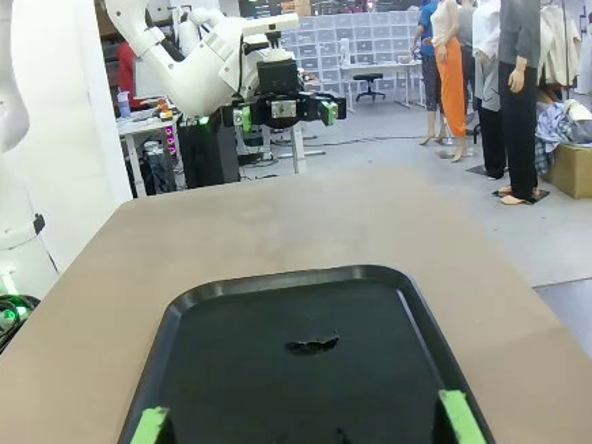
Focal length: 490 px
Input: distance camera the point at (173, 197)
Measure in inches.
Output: Roughly 36.1 inches.
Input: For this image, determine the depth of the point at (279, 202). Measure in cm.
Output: It's 81.6 centimeters away.
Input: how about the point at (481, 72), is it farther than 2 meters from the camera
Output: Yes
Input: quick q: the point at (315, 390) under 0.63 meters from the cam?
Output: Yes
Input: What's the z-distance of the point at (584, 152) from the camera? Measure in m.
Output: That's 3.017 meters.
